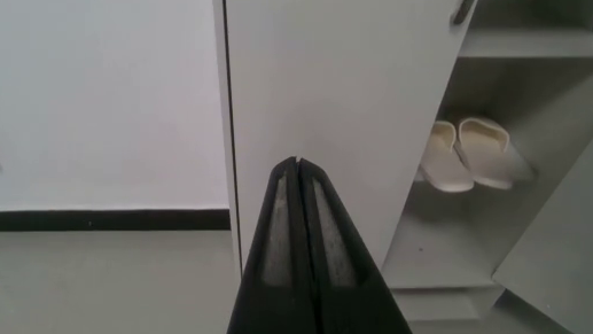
The distance between the lens and the spot at pixel (x=182, y=237) is 874 millimeters.
The distance between the camera and the floor located at (x=73, y=309) comes out to 719 millimeters.
The spot at pixel (x=73, y=56) lies at roughly 615 millimeters from the camera.
The spot at pixel (x=22, y=164) has a depth from the camera of 740 millimeters.
From the camera's viewpoint, the closer of the spot at pixel (x=186, y=60) and the spot at pixel (x=148, y=228) is the spot at pixel (x=186, y=60).
Looking through the camera, the spot at pixel (x=537, y=0) is about 621 millimeters away.
In this image, the depth of the spot at pixel (x=131, y=6) is roughly 576 millimeters.
